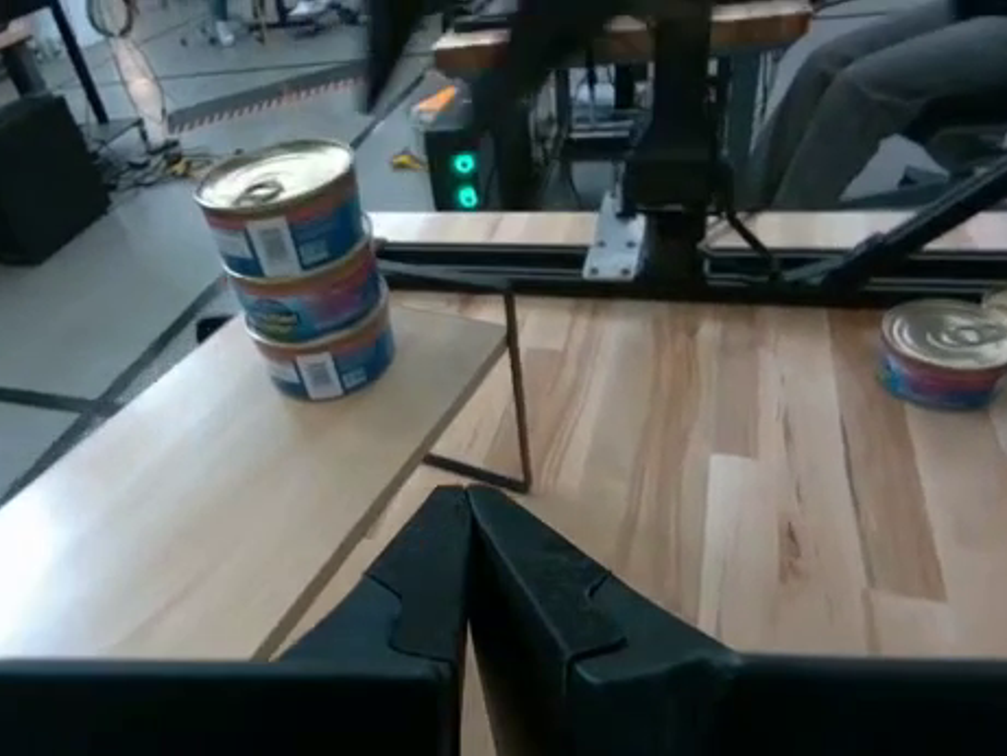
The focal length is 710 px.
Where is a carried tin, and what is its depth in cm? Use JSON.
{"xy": [278, 195], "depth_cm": 34.7}
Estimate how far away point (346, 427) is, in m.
0.395
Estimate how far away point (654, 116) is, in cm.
57.8
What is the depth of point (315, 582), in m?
0.318
